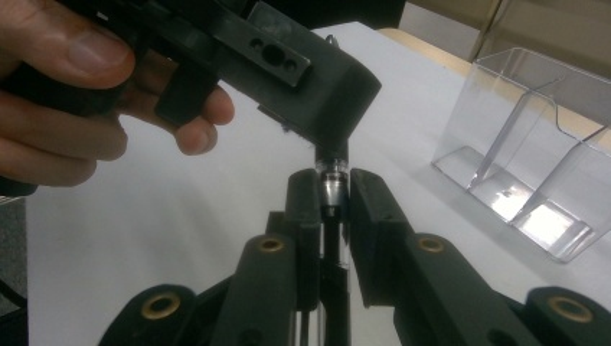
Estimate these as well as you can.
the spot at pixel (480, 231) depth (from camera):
0.24 metres.
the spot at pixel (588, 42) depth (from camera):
1.17 metres.
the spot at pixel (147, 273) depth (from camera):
0.20 metres.
